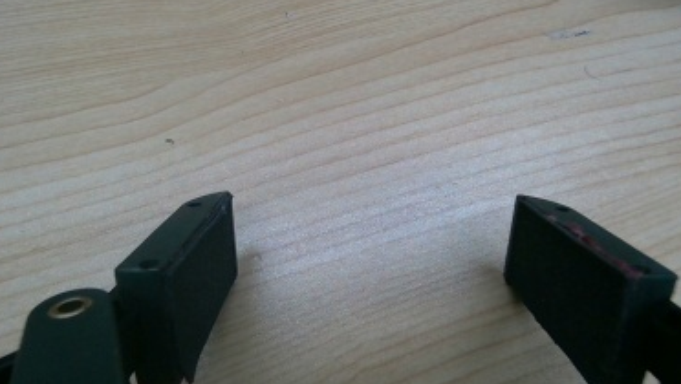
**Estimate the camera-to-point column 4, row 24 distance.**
15.2 cm

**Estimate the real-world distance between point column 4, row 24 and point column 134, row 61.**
5.8 cm

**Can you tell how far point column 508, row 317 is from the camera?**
10.5 cm

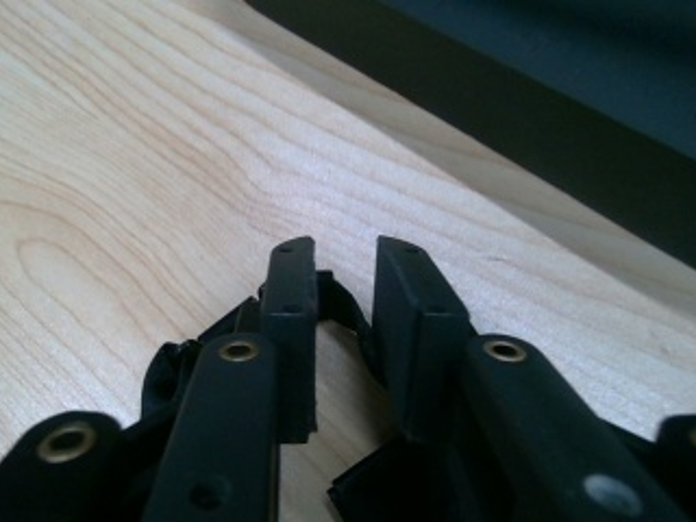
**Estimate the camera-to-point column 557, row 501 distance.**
4.7 cm

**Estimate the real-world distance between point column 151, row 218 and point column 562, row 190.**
11.4 cm

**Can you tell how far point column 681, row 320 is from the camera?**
11.8 cm

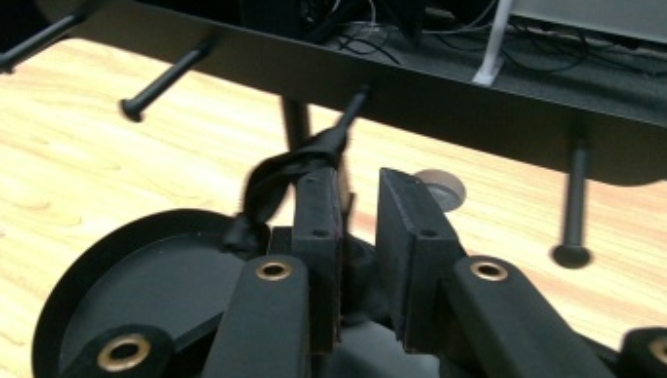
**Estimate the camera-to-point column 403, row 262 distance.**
8.1 cm

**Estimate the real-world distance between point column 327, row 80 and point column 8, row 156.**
41.7 cm

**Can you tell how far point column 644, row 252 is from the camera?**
30.9 cm

